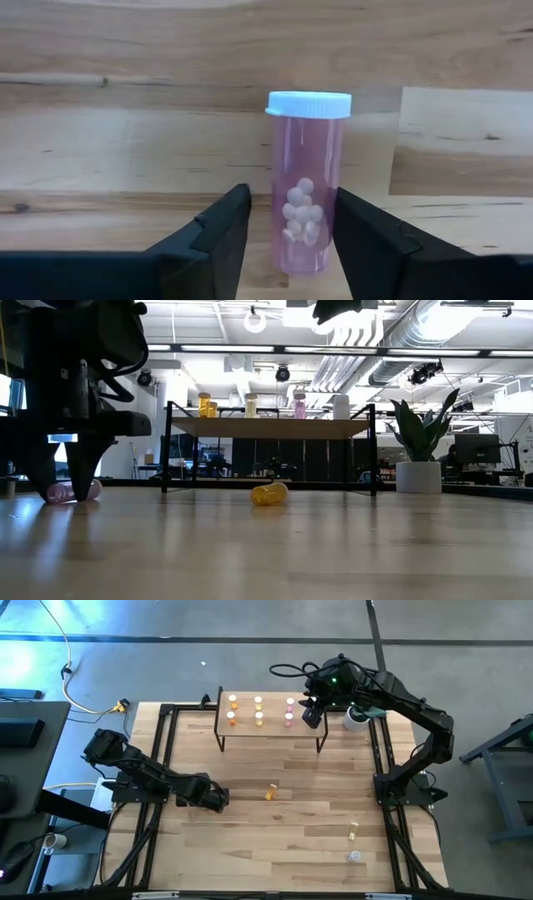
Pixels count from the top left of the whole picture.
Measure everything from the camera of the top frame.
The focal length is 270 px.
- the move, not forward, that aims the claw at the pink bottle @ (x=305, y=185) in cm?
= 0.2 to the right / 1.5 up
